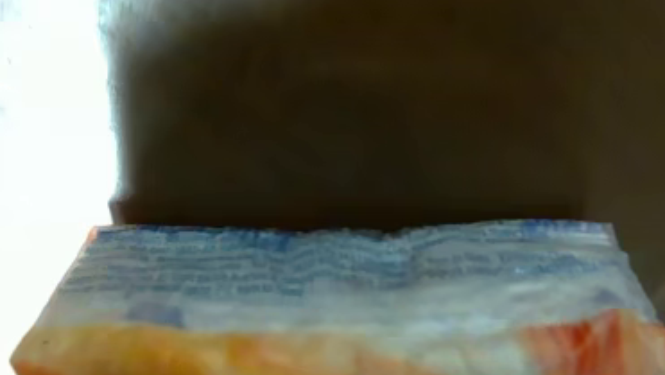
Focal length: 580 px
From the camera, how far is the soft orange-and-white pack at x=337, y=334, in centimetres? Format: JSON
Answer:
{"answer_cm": 6.4}
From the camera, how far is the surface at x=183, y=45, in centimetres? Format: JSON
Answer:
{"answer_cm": 7.0}
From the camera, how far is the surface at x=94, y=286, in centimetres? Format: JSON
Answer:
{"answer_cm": 7.2}
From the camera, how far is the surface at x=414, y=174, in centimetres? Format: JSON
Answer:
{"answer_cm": 7.9}
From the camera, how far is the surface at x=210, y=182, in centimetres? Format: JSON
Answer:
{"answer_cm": 8.0}
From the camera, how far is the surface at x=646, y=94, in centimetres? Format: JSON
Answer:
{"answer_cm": 7.2}
